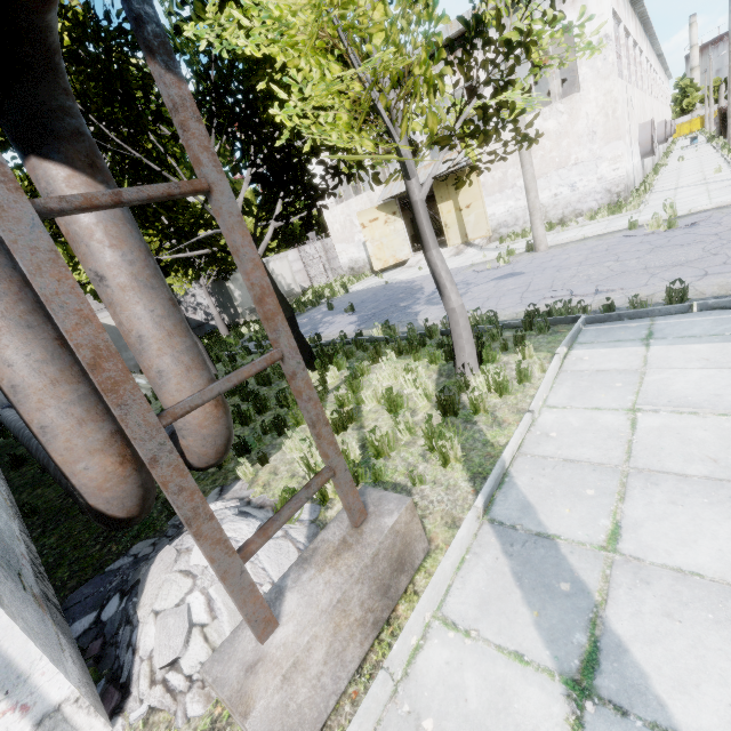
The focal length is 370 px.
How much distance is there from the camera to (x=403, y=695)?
235cm

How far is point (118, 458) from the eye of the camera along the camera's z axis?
126 inches

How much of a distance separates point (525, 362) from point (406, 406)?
82.9 inches

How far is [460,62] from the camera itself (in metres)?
4.64

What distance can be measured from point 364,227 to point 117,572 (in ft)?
74.1

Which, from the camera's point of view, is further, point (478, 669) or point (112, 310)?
point (112, 310)

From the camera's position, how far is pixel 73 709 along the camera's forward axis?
258 cm

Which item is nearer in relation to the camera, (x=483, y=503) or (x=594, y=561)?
(x=594, y=561)

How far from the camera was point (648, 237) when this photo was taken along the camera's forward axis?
35.6 ft

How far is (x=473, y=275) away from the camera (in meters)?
14.2

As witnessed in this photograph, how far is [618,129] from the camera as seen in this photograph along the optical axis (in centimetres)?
1608

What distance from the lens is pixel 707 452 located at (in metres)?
3.27

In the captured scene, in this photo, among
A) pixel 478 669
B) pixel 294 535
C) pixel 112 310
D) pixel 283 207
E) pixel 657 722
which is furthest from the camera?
pixel 283 207

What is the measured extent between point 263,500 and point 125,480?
195 cm

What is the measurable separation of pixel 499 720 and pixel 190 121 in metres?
3.85

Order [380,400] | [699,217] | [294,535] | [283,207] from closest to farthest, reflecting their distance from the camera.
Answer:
[294,535] → [380,400] → [283,207] → [699,217]

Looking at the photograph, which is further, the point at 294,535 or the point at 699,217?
the point at 699,217

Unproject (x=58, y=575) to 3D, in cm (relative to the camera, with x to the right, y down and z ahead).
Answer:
(-409, 279, 487)

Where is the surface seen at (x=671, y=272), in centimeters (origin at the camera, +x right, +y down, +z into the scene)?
(635, -194, 760)

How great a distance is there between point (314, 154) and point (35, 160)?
6.06m

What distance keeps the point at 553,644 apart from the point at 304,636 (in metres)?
1.59

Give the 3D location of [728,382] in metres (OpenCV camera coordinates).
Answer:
(3.95, 0.18, 3.98)

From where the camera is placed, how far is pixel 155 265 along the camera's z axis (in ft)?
11.6
